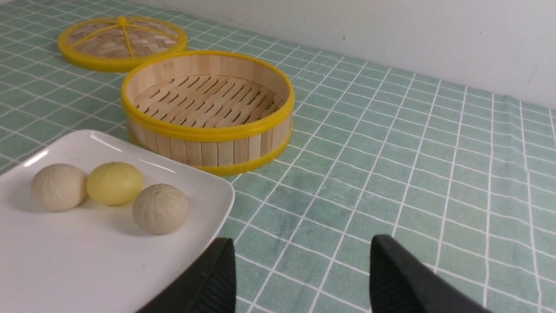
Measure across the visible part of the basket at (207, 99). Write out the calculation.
Real size ≈ 20.0 cm
Opposite edges: (123, 105), (291, 118)
Apparent size = sqrt((291 - 123)^2 + (118 - 105)^2) = 169 px
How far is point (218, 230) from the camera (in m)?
0.38
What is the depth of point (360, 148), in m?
0.55
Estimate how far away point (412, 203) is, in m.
0.47
